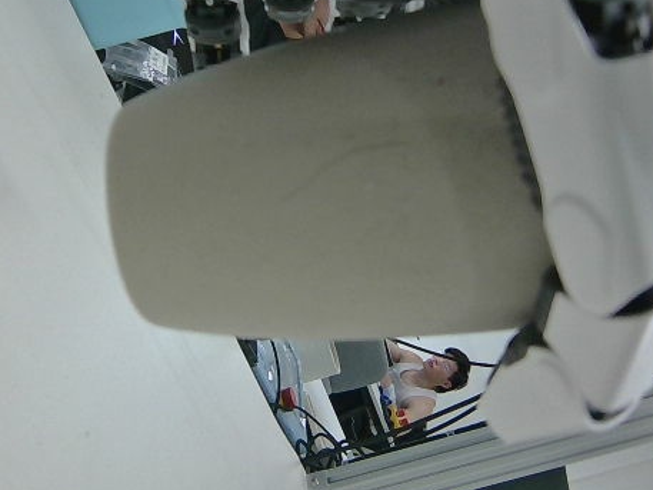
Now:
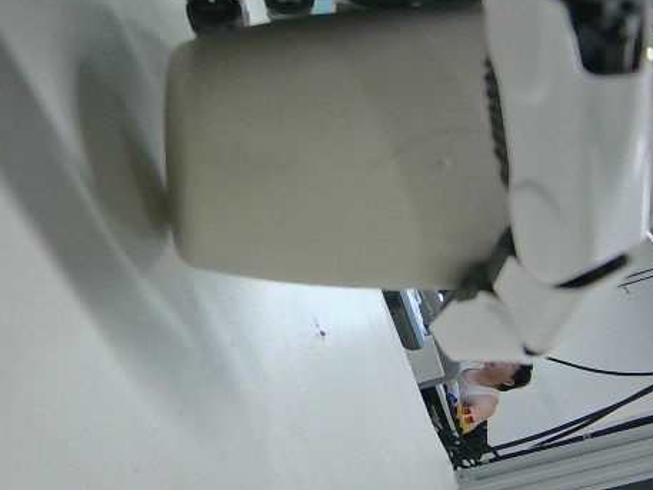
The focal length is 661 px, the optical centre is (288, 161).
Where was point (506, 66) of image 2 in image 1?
moved
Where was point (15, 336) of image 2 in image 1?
out of view
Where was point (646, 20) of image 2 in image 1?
on the gripper
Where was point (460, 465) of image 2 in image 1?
[318, 466]
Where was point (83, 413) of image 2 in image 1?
out of view
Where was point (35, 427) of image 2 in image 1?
out of view
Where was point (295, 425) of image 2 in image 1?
out of view
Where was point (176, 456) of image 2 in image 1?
out of view
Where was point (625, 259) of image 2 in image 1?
on the gripper
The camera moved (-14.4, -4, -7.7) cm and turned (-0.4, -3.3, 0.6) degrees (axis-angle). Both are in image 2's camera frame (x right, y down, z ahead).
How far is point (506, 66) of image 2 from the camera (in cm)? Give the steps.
In image 1: it moved, so can't triangulate
Depth by eye: about 8.1 cm
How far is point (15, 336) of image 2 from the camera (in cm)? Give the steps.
In image 1: out of view, so can't triangulate
Depth by eye: about 10.2 cm
